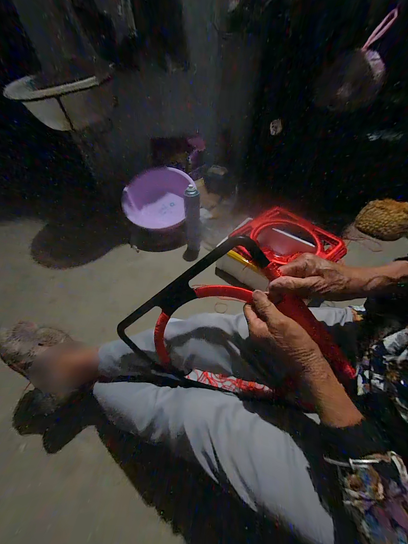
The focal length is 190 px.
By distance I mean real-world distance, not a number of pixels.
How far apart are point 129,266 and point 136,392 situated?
24.78 inches

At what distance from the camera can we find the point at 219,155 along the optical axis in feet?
3.404

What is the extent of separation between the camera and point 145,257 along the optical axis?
3.157ft

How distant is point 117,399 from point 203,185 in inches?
43.59

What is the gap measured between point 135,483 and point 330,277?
36.4cm

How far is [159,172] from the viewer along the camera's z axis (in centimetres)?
103.2

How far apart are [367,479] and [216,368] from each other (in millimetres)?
218

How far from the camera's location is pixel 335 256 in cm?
72.9

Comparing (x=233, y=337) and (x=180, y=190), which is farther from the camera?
(x=180, y=190)

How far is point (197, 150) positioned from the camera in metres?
0.999

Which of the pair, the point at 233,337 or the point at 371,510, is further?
the point at 233,337

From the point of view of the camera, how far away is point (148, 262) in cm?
96.7

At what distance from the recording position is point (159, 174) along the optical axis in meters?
1.037

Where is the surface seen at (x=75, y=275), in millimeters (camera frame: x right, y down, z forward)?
(-548, 15, 803)

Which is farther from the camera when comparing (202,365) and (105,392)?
(105,392)

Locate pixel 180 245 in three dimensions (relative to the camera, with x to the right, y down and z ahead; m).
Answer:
(-0.126, -0.137, 0.989)

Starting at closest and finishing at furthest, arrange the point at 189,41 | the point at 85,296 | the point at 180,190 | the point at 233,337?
the point at 233,337, the point at 189,41, the point at 85,296, the point at 180,190

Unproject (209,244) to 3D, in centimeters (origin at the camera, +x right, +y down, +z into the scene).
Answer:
(3.0, -14.6, 99.8)

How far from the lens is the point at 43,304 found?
2.301 ft

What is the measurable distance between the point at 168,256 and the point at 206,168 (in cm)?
56.8

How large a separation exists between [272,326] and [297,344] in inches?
1.42

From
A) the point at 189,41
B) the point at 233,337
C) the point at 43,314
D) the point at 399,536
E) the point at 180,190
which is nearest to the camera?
the point at 399,536

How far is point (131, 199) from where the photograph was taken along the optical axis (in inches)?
42.09
